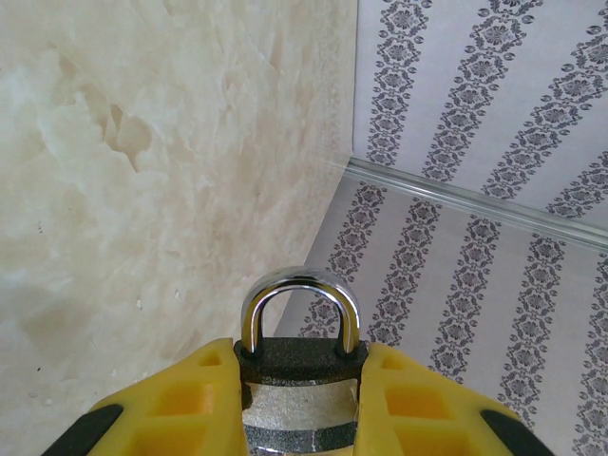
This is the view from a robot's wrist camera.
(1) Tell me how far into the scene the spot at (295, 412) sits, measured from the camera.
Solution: approx. 8.6 cm
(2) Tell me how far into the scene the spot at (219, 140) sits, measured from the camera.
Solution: approx. 31.3 cm
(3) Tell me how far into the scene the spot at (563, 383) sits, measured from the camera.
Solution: approx. 70.5 cm
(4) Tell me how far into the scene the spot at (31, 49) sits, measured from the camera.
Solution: approx. 15.2 cm
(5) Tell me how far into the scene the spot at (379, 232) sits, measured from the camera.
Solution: approx. 87.0 cm
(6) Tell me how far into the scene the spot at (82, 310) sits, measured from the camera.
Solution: approx. 22.6 cm
